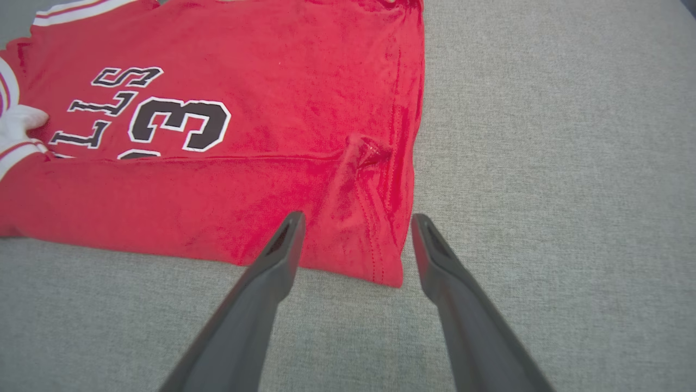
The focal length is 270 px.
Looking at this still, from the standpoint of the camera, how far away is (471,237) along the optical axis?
0.168 m

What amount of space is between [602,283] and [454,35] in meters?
0.215

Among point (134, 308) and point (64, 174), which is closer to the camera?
point (134, 308)

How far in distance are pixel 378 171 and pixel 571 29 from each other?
229mm

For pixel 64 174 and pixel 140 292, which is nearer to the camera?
pixel 140 292

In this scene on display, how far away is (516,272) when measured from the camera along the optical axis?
160mm

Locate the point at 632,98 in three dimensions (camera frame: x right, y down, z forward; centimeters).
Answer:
(22.4, -7.5, 19.9)

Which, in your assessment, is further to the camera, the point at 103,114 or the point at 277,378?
the point at 103,114

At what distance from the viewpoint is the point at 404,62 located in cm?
21.5

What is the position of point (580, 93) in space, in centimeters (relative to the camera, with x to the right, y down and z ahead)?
(18.1, -7.8, 20.1)

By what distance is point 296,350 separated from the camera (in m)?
0.157

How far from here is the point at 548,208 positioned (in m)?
0.171

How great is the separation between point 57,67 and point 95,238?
203mm

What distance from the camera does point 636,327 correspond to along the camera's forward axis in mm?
147

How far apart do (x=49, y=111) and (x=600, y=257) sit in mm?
451

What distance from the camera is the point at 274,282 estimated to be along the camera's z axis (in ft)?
0.247

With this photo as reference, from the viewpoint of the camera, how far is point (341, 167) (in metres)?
0.170

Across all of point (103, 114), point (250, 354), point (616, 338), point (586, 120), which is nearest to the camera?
point (250, 354)

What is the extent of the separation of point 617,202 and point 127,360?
0.335m

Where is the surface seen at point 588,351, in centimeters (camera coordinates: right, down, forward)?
(13.8, 9.0, 14.6)

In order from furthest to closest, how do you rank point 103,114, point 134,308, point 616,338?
point 103,114
point 134,308
point 616,338

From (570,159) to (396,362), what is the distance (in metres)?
0.177

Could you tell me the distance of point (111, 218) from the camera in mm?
184
